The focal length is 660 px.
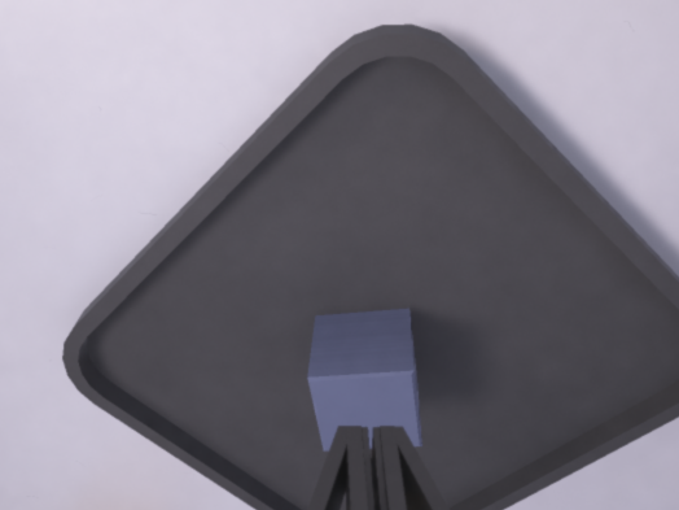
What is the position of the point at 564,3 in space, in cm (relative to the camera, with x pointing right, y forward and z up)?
(8.0, 23.7, 9.0)

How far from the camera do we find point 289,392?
342 mm

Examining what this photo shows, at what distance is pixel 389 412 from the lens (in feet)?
0.932

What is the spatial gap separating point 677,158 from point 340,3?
0.481 ft

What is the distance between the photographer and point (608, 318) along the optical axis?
1.007 feet

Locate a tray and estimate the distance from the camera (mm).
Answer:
(391,230), 287 mm

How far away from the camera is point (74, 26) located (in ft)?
0.816

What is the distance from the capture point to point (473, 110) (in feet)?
0.843

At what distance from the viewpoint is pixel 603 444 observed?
334 mm

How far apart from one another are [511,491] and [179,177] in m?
0.238

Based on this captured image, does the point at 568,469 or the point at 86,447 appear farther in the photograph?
the point at 86,447

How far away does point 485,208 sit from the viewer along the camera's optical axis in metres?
0.279

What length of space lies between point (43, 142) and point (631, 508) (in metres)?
0.360

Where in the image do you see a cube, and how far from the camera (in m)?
(364, 373), 0.275 m

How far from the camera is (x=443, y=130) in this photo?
26.2 cm

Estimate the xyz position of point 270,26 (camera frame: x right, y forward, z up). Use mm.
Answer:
(-26, 246, 86)

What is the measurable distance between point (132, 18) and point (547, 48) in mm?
157

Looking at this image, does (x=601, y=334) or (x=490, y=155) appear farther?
(x=601, y=334)
